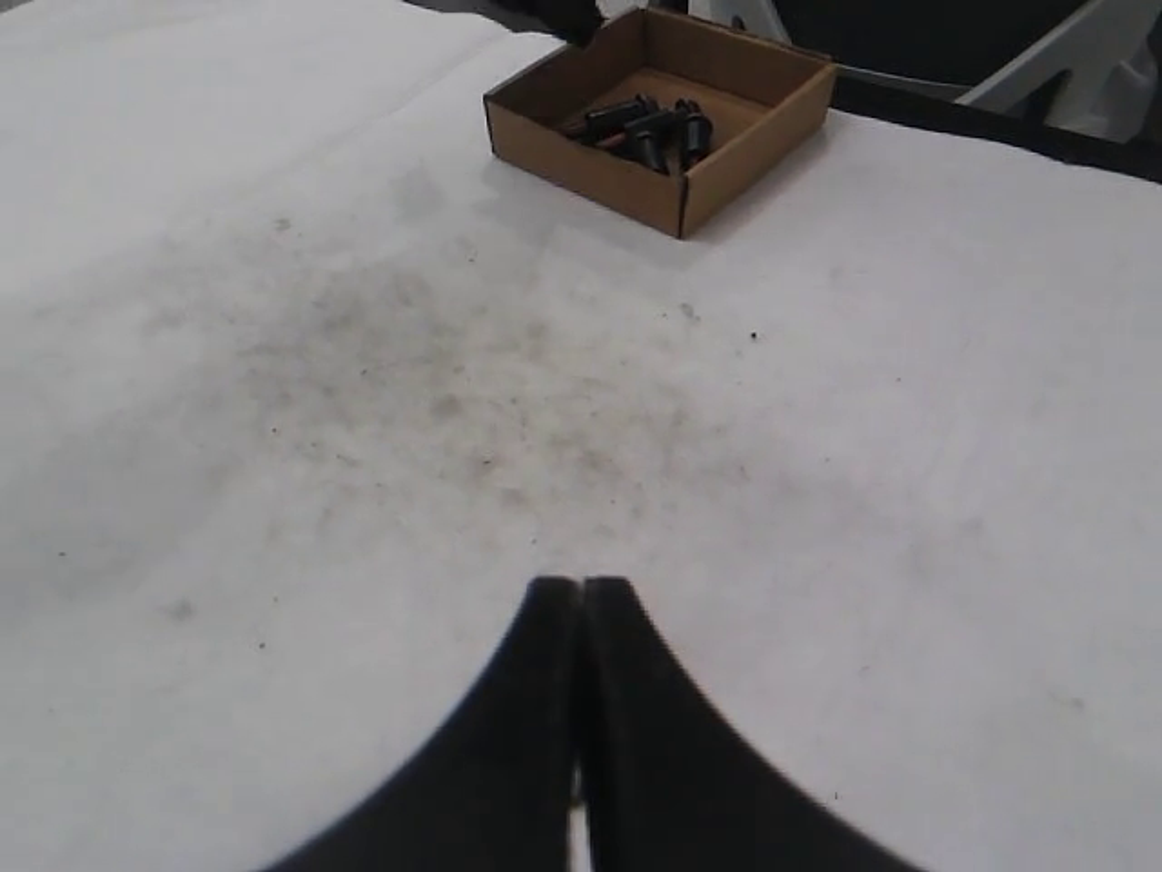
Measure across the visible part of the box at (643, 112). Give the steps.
Actual size ≈ 17.1 cm
Endpoints: (520, 72), (782, 158)
Size in pixels = √((782 - 520)² + (158 - 72)²) = 276 px
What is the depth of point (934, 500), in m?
0.369
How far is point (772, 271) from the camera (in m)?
0.474
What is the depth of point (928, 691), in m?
0.314
